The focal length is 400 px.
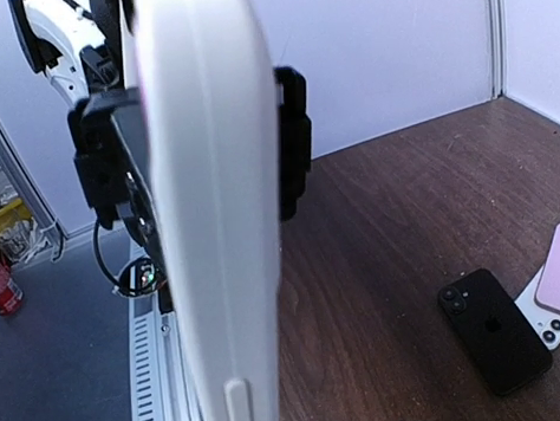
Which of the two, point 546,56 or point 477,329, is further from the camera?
point 546,56

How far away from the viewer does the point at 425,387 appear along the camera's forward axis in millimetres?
344

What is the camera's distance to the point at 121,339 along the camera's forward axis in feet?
1.58

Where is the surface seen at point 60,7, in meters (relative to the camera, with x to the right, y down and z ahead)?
(-0.207, -0.199, 0.312)

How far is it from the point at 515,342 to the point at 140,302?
476 millimetres

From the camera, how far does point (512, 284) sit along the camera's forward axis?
408 millimetres

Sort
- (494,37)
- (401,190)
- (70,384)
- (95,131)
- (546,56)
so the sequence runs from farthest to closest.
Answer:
(494,37)
(546,56)
(401,190)
(70,384)
(95,131)

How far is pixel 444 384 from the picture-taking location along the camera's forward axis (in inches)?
13.36

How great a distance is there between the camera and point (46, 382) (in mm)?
446

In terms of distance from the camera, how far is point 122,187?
0.16 meters

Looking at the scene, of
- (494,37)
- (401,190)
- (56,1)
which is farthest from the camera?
(494,37)

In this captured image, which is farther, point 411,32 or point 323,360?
point 411,32

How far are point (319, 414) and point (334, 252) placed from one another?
22.7 cm

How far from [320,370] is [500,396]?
185mm

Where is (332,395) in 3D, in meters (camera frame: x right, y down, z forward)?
(0.053, 0.181, 0.363)

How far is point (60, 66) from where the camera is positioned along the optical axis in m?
0.40

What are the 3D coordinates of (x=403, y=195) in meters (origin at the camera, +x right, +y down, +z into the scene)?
(0.186, -0.023, 0.586)

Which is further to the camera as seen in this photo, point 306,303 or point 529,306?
point 306,303

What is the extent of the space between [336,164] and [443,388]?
0.44 m

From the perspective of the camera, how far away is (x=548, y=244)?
1.434ft

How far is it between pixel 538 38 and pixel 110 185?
2.746ft

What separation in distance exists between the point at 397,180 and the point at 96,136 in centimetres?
54.3

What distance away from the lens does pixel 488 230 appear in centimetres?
48.5
